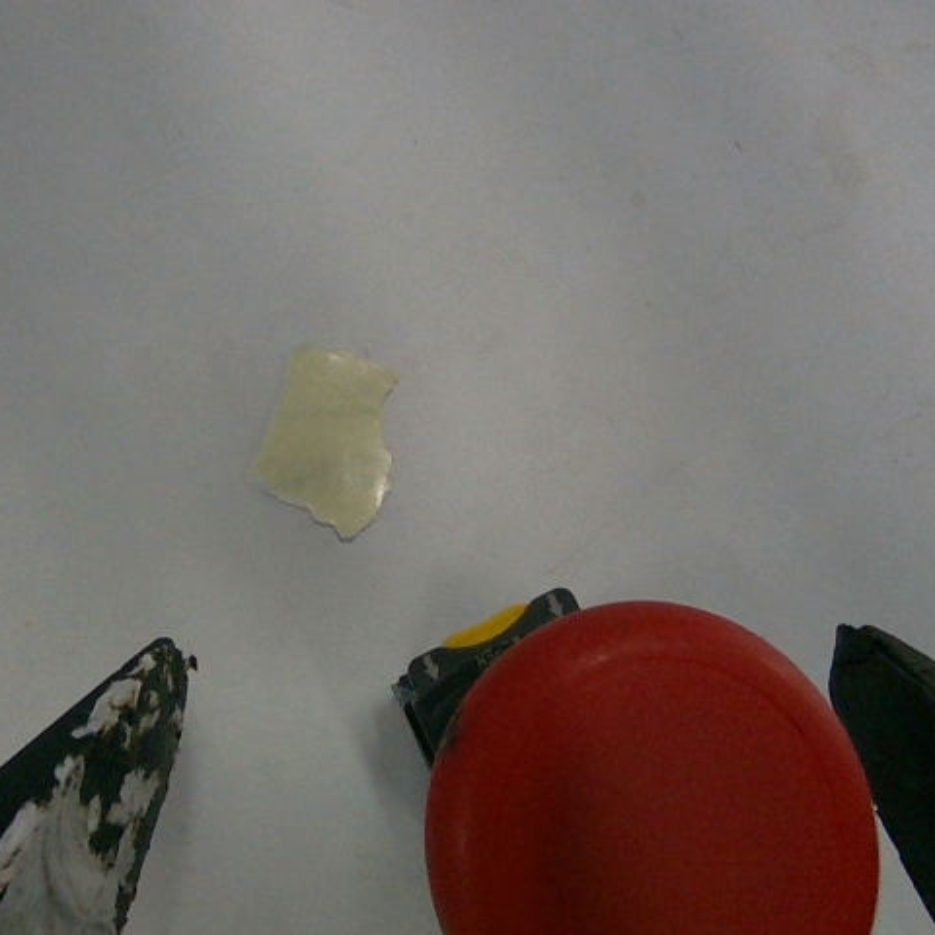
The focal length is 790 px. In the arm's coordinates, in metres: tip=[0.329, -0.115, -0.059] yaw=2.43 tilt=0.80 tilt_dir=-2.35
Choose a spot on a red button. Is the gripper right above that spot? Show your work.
Red button: pixel (655, 778)
Where the gripper would land: (517, 657)
Gap right in the image ~ 0.006 m
Gap up in the image ~ -0.012 m
Image right, in the arm's axes = (cos(yaw), sin(yaw)) = (cos(2.43), sin(2.43)) = (-0.757, 0.653)
Image up, in the arm's axes = (-sin(yaw), cos(yaw)) = (-0.653, -0.757)
Move = gap right * image right + gap up * image up = 0.006 * (-0.757, 0.653) + (-0.012) * (-0.653, -0.757) = (0.003, 0.013) m
Target = tip + move = (0.329, -0.115) + (0.003, 0.013) = (0.332, -0.102) m
Distance to move = sqrt(0.003**2 + 0.013**2) = 0.013 m
Lined up (within 0.02 m)? 0.013 < 0.02, so yes
